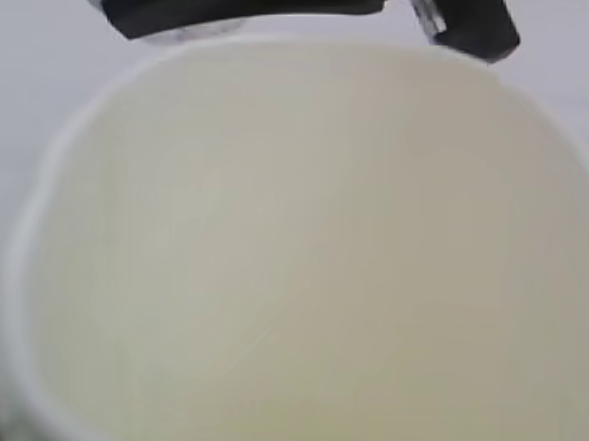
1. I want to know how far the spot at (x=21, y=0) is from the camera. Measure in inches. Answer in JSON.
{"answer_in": 18.5}
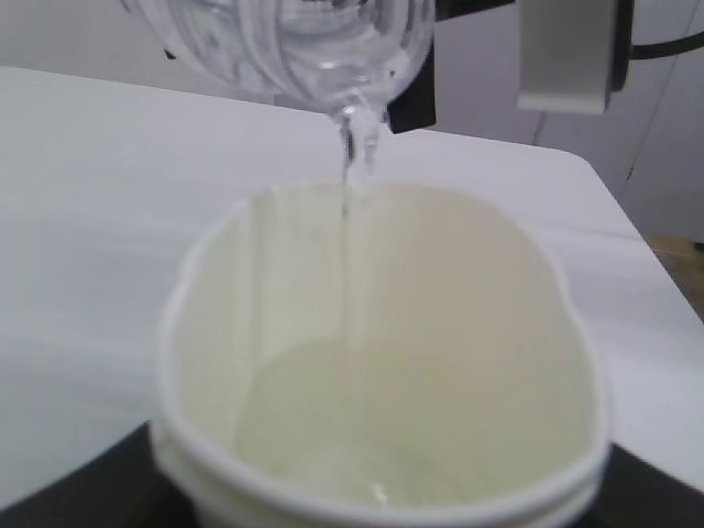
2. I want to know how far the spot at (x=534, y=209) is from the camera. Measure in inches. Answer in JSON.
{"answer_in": 15.4}
